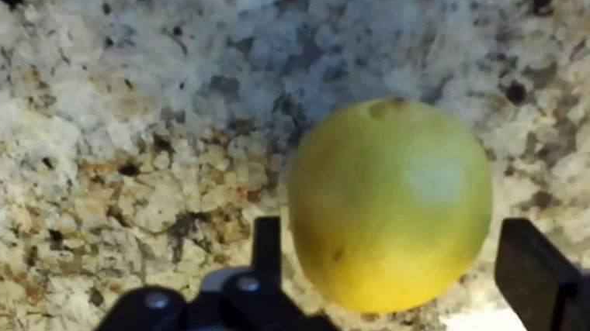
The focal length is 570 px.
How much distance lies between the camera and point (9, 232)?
0.229 metres

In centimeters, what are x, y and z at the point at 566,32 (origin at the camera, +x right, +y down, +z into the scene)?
(7.8, -3.8, 16.9)

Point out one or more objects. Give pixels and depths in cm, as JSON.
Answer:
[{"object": "yellow-green fruit", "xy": [390, 206], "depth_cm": 13.5}, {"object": "speckled granite counter", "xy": [21, 179], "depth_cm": 21.9}]

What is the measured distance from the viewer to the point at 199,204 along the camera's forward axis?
0.209m

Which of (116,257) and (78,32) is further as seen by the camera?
(116,257)

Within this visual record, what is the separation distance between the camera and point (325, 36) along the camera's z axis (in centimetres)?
18.1

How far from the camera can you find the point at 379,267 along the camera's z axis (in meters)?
0.139

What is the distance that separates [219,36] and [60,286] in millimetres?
127

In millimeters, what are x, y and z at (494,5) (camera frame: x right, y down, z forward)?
(58, -46, 169)

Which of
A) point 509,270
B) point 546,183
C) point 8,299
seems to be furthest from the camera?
point 8,299

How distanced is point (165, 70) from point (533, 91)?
0.118 meters

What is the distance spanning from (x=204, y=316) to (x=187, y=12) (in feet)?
0.352

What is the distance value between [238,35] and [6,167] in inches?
4.22

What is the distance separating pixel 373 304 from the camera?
148 millimetres

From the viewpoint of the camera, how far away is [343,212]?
0.451 ft

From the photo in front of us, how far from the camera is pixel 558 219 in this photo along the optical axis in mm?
188

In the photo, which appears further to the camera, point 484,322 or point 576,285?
point 484,322

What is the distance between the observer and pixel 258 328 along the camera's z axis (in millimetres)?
100
